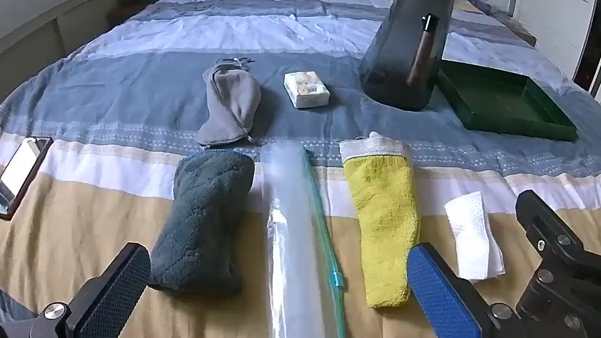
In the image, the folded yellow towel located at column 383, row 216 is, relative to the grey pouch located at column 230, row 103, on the right.
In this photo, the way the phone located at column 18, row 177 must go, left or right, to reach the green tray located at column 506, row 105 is right.
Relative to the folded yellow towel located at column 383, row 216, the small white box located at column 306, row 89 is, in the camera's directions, 5.5 cm to the left, 16.0 cm up and 17.4 cm forward.
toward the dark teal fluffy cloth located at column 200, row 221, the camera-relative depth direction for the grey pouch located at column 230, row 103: closer
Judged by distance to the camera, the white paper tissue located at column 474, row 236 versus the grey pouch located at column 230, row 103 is closer.
